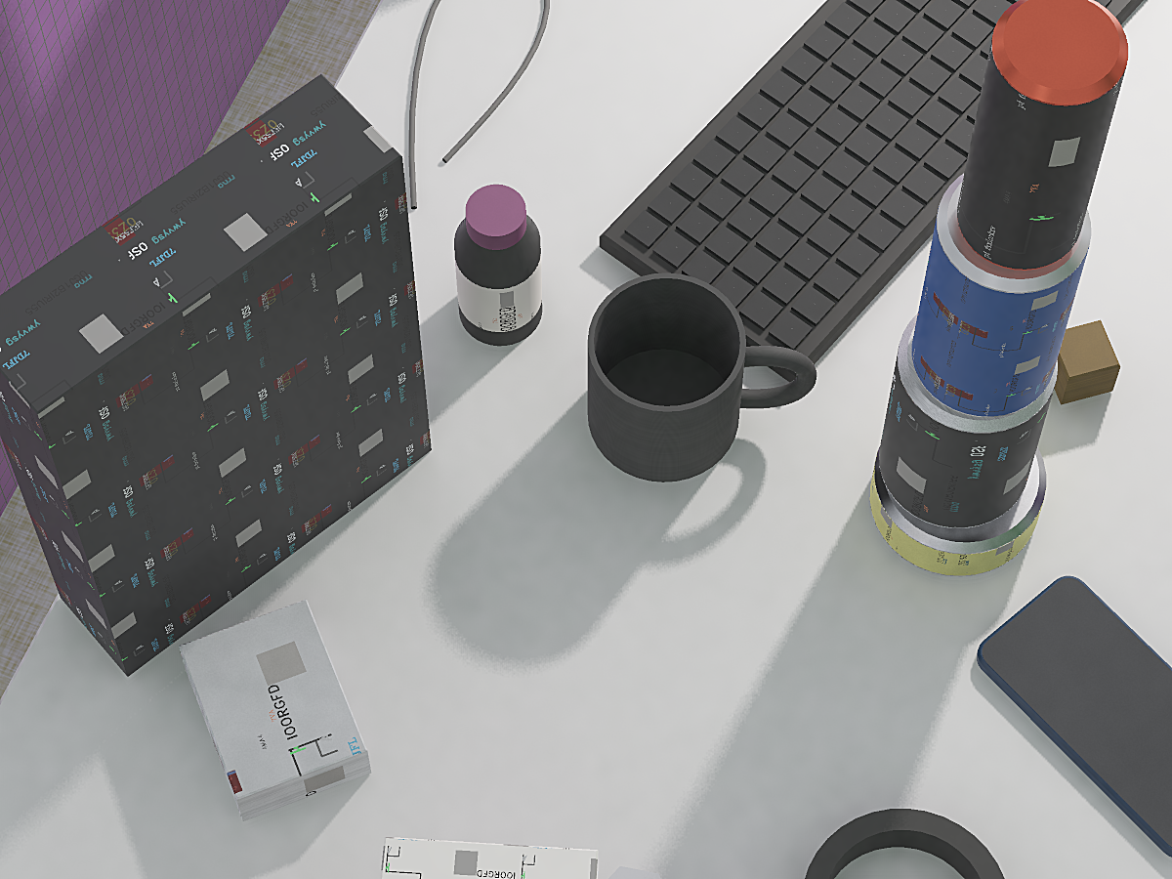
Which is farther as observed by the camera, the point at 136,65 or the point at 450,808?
the point at 136,65

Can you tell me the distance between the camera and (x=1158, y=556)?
60.11 inches

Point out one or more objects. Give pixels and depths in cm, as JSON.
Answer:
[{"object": "mug", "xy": [671, 365], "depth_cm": 157.2}, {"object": "bottle", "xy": [498, 268], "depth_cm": 151.7}]

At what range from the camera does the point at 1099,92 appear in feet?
3.86

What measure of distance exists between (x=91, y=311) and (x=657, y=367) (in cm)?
38.5

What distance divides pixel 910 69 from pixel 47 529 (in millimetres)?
536

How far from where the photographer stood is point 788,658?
150.2 cm

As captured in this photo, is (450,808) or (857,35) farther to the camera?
(857,35)

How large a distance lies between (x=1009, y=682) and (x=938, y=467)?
122mm

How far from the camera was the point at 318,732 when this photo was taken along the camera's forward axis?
1.45 meters

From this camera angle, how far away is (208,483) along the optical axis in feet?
4.61

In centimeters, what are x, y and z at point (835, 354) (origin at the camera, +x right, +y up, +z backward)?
(12.9, 4.4, -157.9)

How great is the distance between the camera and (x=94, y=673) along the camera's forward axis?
149.8 centimetres

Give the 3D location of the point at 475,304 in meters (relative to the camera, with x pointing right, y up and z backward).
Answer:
(-0.056, 0.068, -1.550)

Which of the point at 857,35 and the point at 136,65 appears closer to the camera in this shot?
the point at 857,35

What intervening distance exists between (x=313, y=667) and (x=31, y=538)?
3.129 feet

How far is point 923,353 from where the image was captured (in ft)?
4.53

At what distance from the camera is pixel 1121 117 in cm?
164.6
